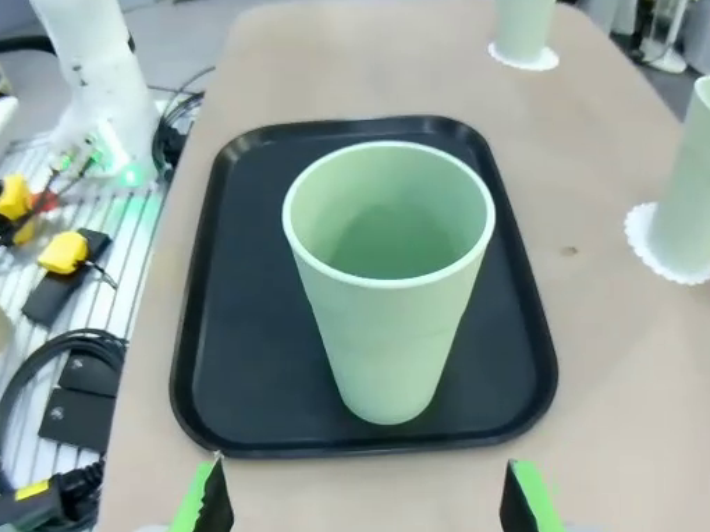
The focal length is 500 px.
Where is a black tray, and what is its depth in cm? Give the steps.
Position in the image: (242, 332)
Endpoints: (186, 298), (532, 276)
Apparent size = sqrt((532 - 186)**2 + (298 - 276)**2) = 347 px
Physical size ~ 26.3 cm
Distance = focal length * physical size / apparent size = 500 * 26.3 / 347 = 37.9 cm
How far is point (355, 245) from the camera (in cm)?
26.8
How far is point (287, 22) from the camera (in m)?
0.662
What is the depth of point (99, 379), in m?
0.500
